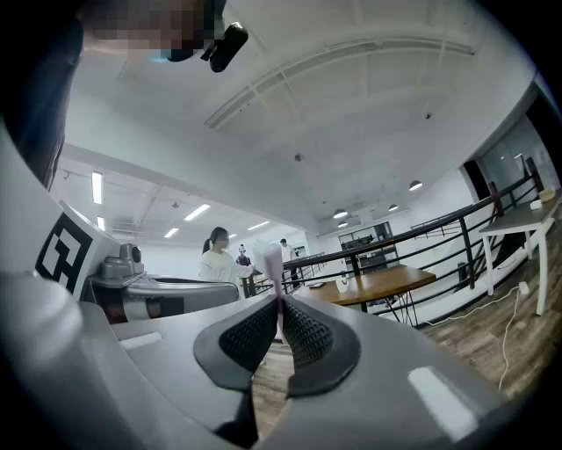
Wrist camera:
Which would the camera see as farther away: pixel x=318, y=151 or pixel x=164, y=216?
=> It's pixel x=164, y=216.
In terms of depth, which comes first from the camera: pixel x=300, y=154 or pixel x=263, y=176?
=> Pixel x=300, y=154, I think.
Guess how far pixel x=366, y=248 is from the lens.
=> Its depth is about 3.9ft.
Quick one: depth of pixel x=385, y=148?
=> About 10.3ft from the camera.
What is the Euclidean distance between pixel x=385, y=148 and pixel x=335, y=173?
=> About 6.0ft apart.
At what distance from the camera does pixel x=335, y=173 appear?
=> About 13.5ft.
